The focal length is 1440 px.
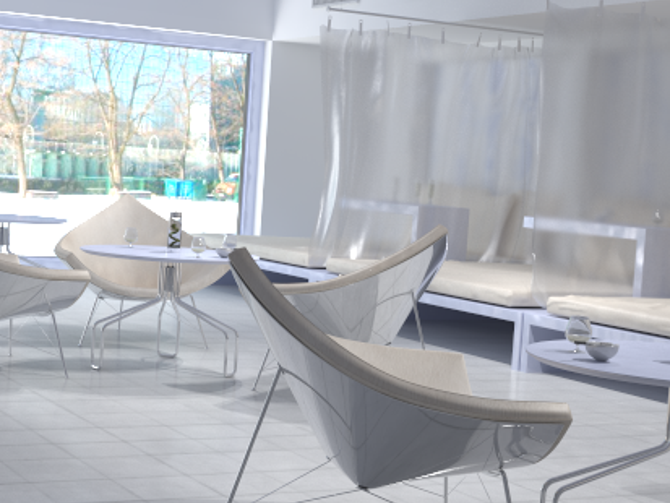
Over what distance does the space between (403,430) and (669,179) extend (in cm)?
481

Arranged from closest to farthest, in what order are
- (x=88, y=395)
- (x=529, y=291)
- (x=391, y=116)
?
(x=88, y=395)
(x=529, y=291)
(x=391, y=116)

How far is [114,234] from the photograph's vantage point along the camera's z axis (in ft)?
25.2

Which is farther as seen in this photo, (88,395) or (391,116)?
(391,116)

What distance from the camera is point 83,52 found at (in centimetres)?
1311

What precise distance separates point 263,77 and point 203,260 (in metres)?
6.17

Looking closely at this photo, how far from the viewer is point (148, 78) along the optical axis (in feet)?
44.1

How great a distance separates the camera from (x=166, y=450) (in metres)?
4.73

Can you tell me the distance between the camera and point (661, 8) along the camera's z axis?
8.42m

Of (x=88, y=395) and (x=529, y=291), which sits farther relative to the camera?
(x=529, y=291)

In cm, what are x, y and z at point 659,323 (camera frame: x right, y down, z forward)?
(145, 32, 649)

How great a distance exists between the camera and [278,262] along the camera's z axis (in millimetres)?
9883

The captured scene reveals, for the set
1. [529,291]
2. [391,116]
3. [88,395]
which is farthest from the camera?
[391,116]

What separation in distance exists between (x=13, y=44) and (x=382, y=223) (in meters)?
4.89

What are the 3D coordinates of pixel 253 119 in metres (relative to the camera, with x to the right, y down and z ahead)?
(-0.69, -1.12, 12.20)

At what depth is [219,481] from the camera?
14.2 ft

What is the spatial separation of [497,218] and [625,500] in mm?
5557

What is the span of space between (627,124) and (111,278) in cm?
281

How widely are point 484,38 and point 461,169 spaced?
1.51 meters

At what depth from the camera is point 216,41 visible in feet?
39.3

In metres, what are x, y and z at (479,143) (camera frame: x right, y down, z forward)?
(0.97, -0.73, 9.75)

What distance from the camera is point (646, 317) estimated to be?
21.6 feet
